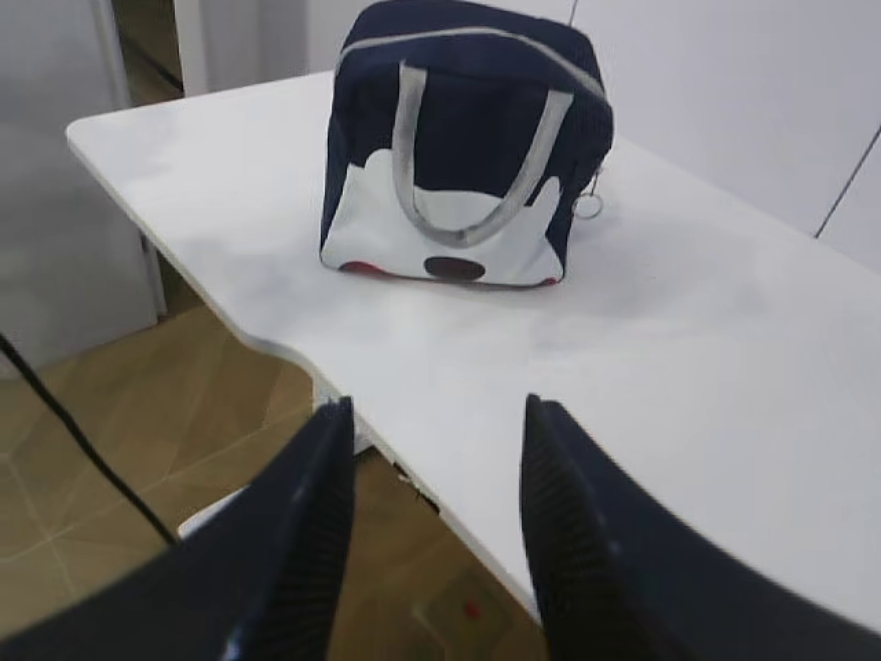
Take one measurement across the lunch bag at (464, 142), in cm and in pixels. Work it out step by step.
True size ≈ 23.3 cm
Opposite edges: (328, 130), (606, 155)
Size in pixels = sqrt((606 - 328)^2 + (155 - 130)^2) = 279 px
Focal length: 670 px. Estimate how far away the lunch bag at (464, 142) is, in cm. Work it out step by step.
Depth = focal length * true size / size in pixels = 670 * 23.3 / 279 = 56.0 cm
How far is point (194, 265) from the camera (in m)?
0.60
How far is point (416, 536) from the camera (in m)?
1.27
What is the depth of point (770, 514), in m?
0.47
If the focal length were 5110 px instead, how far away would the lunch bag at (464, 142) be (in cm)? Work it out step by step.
Depth = focal length * true size / size in pixels = 5110 * 23.3 / 279 = 426.7 cm
